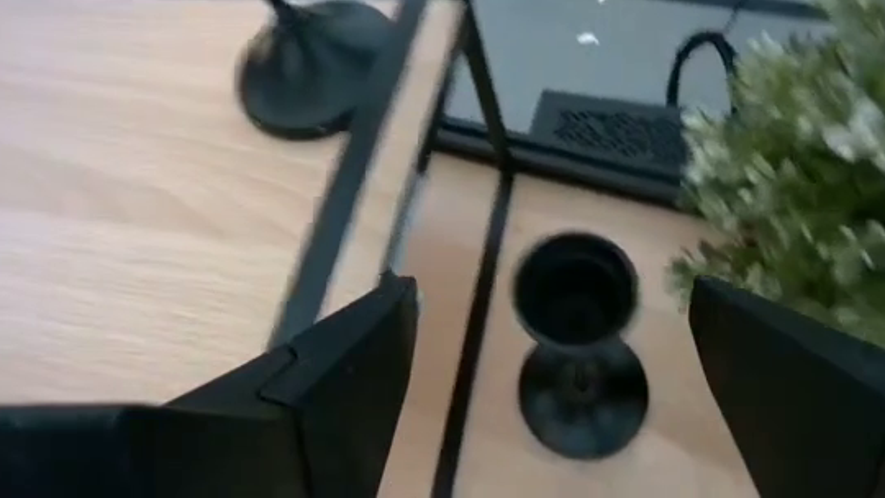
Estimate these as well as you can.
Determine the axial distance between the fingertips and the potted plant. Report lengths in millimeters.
33

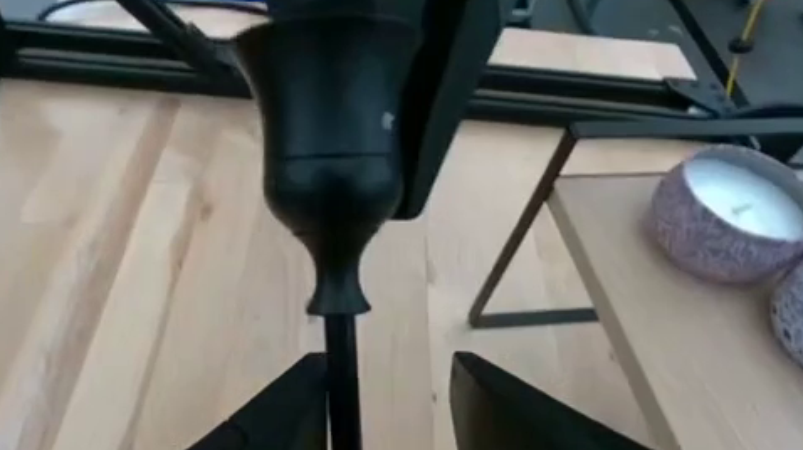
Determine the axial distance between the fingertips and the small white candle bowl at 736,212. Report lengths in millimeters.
128

